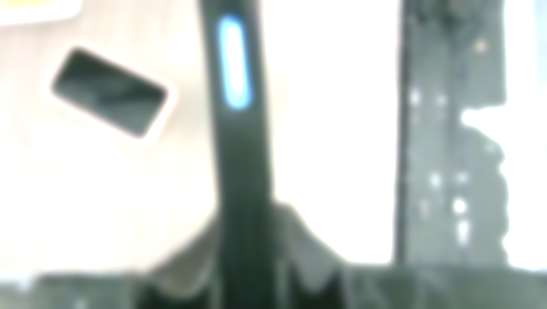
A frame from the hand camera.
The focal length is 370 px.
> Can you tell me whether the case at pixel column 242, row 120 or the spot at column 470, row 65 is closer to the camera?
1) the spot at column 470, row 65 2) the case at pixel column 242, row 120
2)
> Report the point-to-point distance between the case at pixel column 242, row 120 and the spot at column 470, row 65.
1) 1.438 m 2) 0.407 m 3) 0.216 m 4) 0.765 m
2)
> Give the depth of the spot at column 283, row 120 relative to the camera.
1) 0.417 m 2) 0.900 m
1)
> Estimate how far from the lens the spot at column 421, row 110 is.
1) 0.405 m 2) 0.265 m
1)
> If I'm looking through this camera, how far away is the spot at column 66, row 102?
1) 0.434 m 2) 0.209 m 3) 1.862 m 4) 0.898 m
1)
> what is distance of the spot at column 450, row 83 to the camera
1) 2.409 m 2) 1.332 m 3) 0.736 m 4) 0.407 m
4)
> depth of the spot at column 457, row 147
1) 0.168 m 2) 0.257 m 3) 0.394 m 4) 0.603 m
3)
